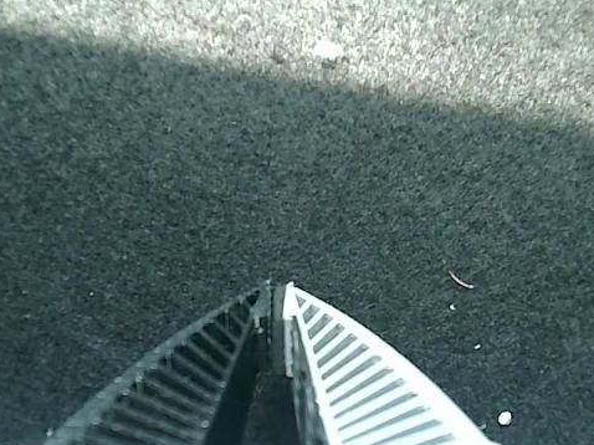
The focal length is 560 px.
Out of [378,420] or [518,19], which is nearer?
[378,420]

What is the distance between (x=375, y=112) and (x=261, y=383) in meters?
0.07

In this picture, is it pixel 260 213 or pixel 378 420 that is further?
pixel 260 213

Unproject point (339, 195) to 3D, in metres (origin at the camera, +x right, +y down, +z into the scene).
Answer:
(0.010, -0.006, 0.130)

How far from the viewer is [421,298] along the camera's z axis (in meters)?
0.13

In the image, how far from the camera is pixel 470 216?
0.13 meters

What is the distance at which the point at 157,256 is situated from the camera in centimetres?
13.0

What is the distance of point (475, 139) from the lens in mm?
129

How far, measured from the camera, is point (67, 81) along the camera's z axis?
5.10 inches

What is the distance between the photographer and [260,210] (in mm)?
130

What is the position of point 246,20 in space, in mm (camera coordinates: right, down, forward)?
(-12, -46, 129)

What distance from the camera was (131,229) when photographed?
130 millimetres

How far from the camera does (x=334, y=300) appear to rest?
0.427 feet

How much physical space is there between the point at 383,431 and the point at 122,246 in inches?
2.92

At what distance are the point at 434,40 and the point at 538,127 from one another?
31 millimetres

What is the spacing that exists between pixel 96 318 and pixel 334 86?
0.08 metres

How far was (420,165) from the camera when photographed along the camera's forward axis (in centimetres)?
13.0

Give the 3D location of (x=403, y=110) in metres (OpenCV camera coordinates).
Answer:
(0.025, -0.026, 0.129)

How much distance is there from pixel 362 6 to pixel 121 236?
0.08 m

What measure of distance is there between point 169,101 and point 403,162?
0.06m
